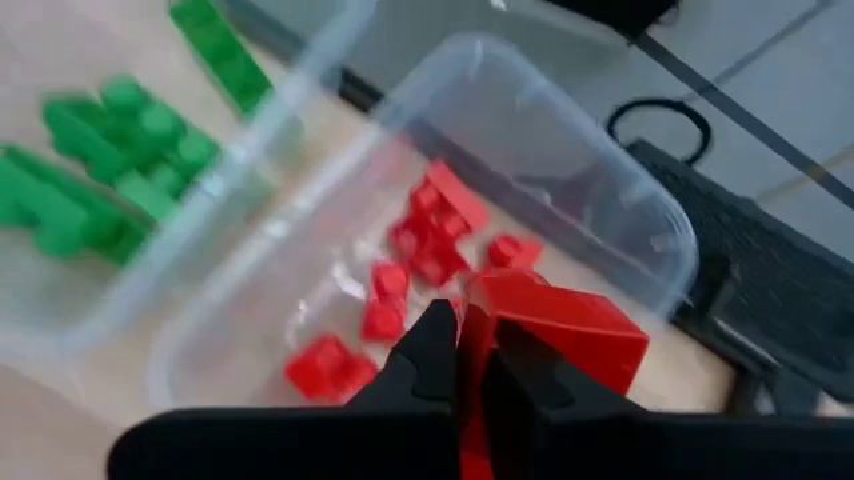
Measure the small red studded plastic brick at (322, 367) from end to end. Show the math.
Actual size ≈ 4.4 cm
Edges: (299, 391), (344, 346)
Apparent size = √((344 - 299)² + (391 - 346)²) = 64 px
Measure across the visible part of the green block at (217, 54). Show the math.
Actual size ≈ 3.1 cm
Edges: (205, 64), (238, 40)
Apparent size = √((238 - 205)² + (64 - 40)²) = 41 px
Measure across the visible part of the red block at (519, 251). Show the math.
Actual size ≈ 4.8 cm
Edges: (487, 251), (542, 251)
Apparent size = 542 - 487 = 55 px
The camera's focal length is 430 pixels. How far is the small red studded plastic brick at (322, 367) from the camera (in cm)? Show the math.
Depth = focal length · actual size / apparent size = 430 · 4.4 / 64 = 29.6 cm
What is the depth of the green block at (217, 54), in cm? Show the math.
Depth = focal length · actual size / apparent size = 430 · 3.1 / 41 = 32.5 cm
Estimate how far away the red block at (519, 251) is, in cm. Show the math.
Depth = focal length · actual size / apparent size = 430 · 4.8 / 55 = 37.5 cm
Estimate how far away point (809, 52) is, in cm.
114.3
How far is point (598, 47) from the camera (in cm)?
133.2
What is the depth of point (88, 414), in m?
0.30
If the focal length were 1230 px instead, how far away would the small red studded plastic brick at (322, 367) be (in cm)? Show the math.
Depth = focal length · actual size / apparent size = 1230 · 4.4 / 64 = 84.6 cm
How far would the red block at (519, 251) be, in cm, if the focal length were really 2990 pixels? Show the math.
Depth = focal length · actual size / apparent size = 2990 · 4.8 / 55 = 260.9 cm
